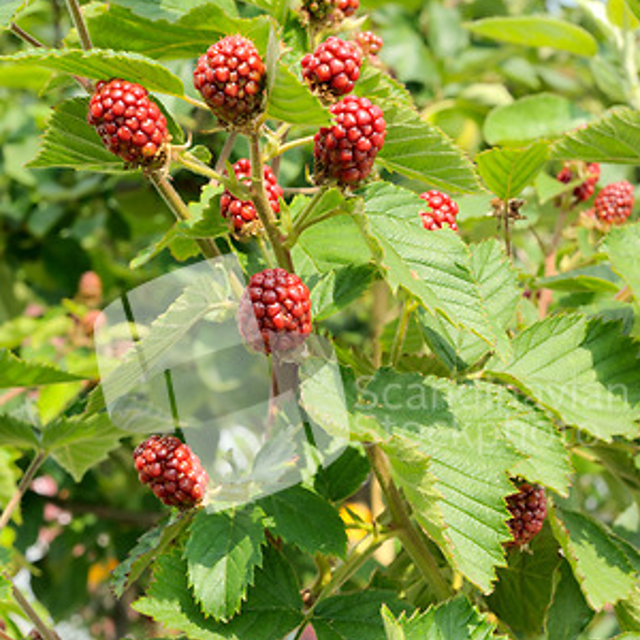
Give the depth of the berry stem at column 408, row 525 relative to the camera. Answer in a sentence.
The camera sees the berry stem at column 408, row 525 at a depth of 18.9 inches.

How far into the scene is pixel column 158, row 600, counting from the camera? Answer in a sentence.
From the viewpoint of this photo, pixel column 158, row 600 is 18.1 inches away.

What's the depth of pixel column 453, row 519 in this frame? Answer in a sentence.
From where the picture was taken, pixel column 453, row 519 is about 17.4 inches away.

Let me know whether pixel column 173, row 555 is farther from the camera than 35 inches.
No

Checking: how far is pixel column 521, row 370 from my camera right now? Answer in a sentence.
Pixel column 521, row 370 lies at roughly 19.2 inches from the camera.

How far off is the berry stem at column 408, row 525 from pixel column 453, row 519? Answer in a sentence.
Taking depth into account, pixel column 453, row 519 and the berry stem at column 408, row 525 are 1.6 inches apart.

